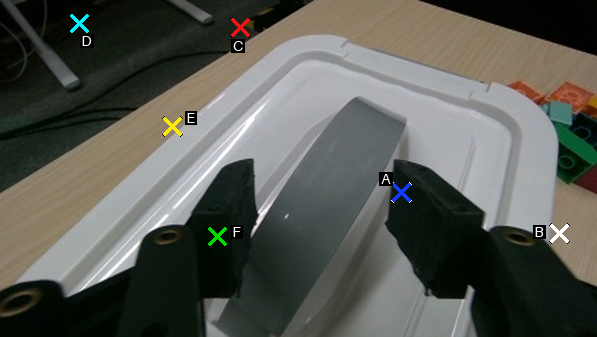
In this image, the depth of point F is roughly 7.1cm.
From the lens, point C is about 167.0cm away.
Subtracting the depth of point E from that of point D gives 140.6cm.
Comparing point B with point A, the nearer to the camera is point A.
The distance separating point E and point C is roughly 151.8cm.
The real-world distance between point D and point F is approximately 226.9cm.
